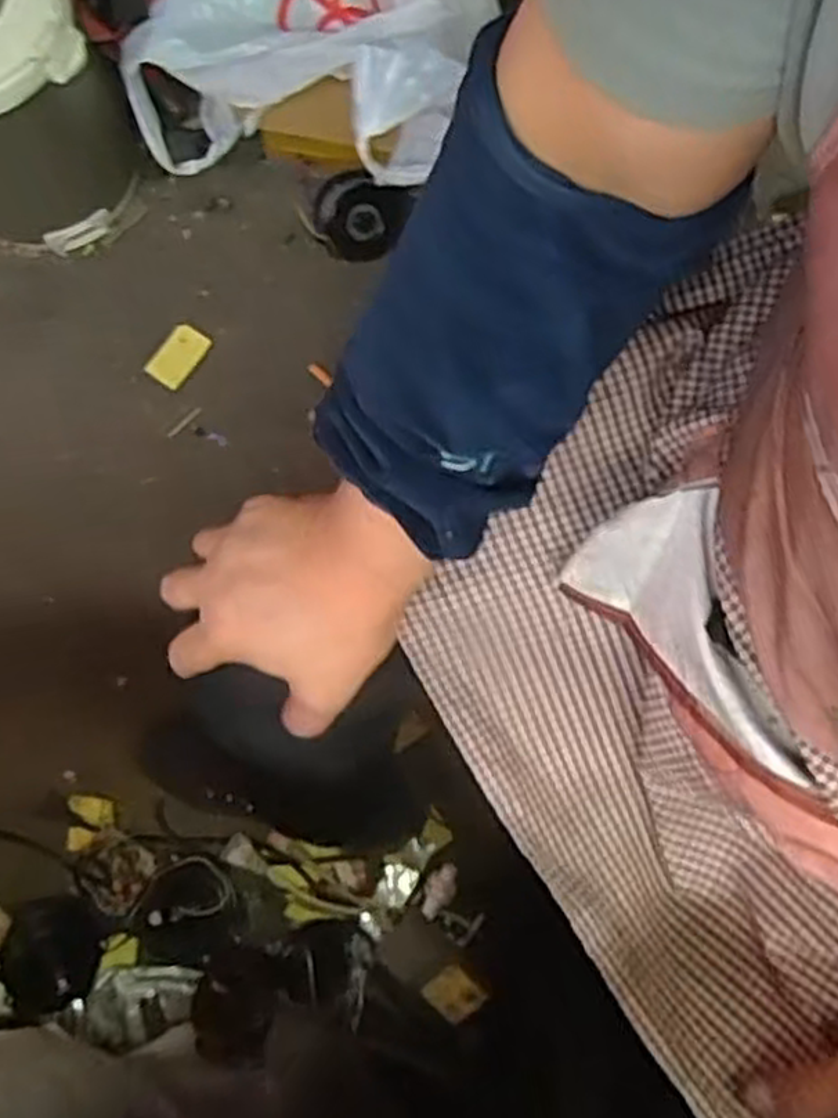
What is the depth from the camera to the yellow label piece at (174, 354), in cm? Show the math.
Opposite edges: (200, 330), (157, 383)
Real size parallel to the image plane ≈ 7.8 cm
Size in pixels = √((200 - 157)² + (383 - 330)²) = 68 px
Focal length ≈ 980 px
Distance = focal length · real size / size in pixels = 980 · 7.8 / 68 = 112.4 cm
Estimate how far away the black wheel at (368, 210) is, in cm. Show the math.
Opposite edges: (311, 200), (401, 232)
Real size parallel to the image plane ≈ 11.0 cm
Size in pixels = √((401 - 311)² + (232 - 200)²) = 96 px
Distance = focal length · real size / size in pixels = 980 · 11.0 / 96 = 112.3 cm
